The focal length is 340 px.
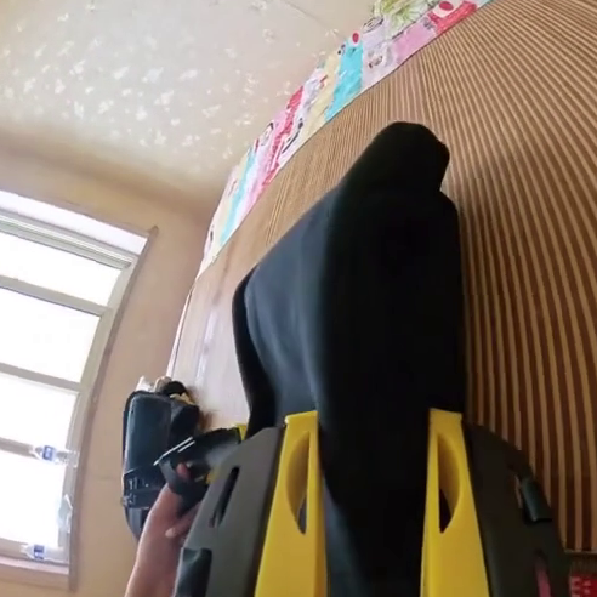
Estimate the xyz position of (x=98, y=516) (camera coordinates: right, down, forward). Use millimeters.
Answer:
(-1006, 904, 1247)

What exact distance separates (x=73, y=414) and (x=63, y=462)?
0.836 ft

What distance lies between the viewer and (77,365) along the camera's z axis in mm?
1650

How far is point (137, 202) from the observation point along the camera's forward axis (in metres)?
2.001

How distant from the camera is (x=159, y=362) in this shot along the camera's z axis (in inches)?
67.26

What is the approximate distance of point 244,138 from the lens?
1.669 meters

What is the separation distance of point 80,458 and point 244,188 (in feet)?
4.495

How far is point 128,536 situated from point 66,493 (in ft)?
1.235

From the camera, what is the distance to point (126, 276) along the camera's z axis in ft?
6.171

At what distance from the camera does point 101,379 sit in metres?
1.543

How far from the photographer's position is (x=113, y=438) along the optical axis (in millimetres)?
1449

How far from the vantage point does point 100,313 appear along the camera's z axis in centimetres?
181.6

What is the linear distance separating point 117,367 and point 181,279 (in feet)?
1.947

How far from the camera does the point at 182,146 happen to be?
174.4 centimetres

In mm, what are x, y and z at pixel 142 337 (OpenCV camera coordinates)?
(-818, 157, 1722)

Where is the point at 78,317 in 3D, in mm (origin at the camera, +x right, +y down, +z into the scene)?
(-1243, 11, 1770)
